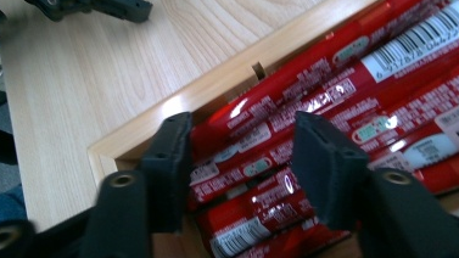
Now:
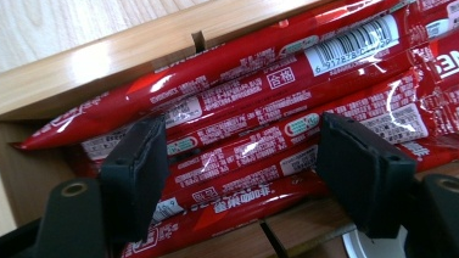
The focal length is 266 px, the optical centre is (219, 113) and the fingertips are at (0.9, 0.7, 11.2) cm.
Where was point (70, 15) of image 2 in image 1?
[163, 85]
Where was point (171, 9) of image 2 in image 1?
[231, 54]
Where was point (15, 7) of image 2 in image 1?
[128, 89]
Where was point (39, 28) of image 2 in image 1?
[144, 100]
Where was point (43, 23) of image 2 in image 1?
[145, 96]
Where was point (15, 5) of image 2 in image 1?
[127, 88]
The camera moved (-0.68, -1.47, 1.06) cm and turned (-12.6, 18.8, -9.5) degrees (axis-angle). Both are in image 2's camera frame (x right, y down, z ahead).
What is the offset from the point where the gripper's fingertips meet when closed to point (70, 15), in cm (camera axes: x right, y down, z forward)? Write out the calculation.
Match in image 1: (163, 85)
Lens distortion: small, but there's too little parallax to triangulate reliably
Estimated depth ~ 15.5 cm
Right of the camera = (x - centre x) * depth / focal length = (70 - 219) * 15.5 / 266 = -8.7 cm
Down from the camera = (y - centre y) * depth / focal length = (15 - 113) * 15.5 / 266 = -5.7 cm
From the fingertips = (right, down, depth) - fingertips = (-8.7, -5.7, 15.5) - (0.9, 0.7, 11.2) = (-9.6, -6.4, 4.3) cm
Between the fingers? no
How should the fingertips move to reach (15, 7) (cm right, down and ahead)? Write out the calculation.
Match in image 1: (128, 89)
Lens distortion: small, but there's too little parallax to triangulate reliably
Estimated depth ~ 15.4 cm
Right of the camera ~ -12.0 cm
Down from the camera ~ -6.2 cm
From the fingertips = (right, down, depth) - fingertips = (-12.0, -6.2, 15.4) - (0.9, 0.7, 11.2) = (-12.9, -6.9, 4.2) cm
Between the fingers? no
